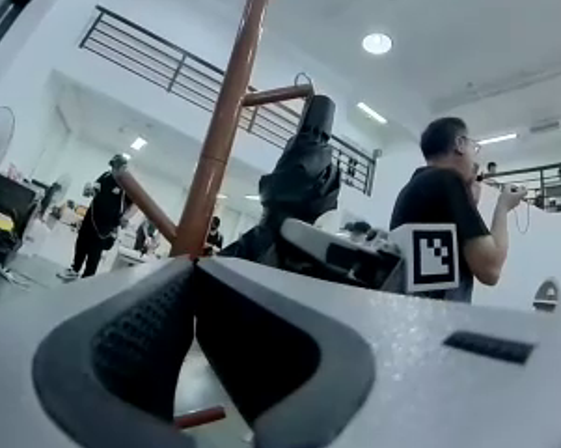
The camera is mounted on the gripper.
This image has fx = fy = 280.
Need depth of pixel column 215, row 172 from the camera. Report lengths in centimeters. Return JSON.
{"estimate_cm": 28.9}
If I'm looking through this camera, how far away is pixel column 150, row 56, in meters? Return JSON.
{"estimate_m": 3.205}
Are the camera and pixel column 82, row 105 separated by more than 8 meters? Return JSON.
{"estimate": false}
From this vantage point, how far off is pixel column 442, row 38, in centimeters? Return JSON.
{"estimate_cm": 471.6}
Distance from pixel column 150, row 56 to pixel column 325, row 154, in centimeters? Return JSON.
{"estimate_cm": 411.1}
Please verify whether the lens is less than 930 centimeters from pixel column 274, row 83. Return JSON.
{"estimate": true}
